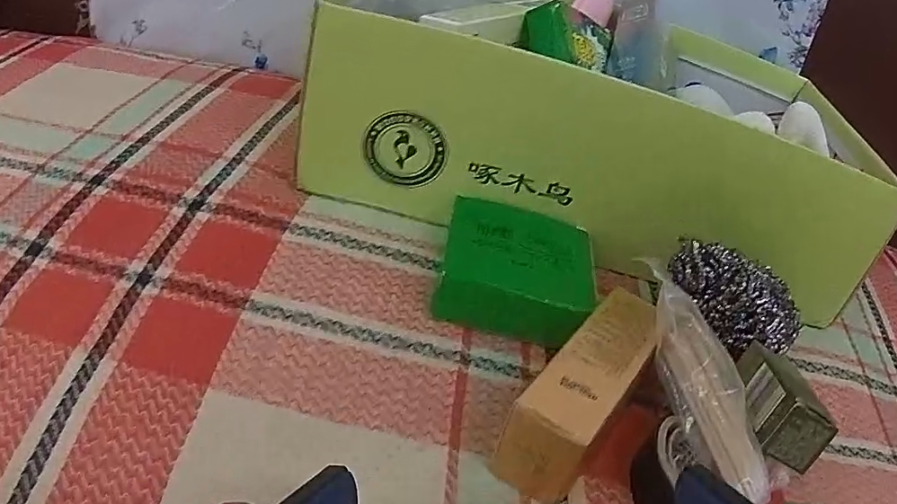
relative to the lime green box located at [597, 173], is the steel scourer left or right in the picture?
right
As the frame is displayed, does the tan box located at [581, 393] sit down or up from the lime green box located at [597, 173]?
down
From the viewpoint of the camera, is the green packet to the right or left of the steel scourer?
left
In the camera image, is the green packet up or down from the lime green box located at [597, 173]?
down
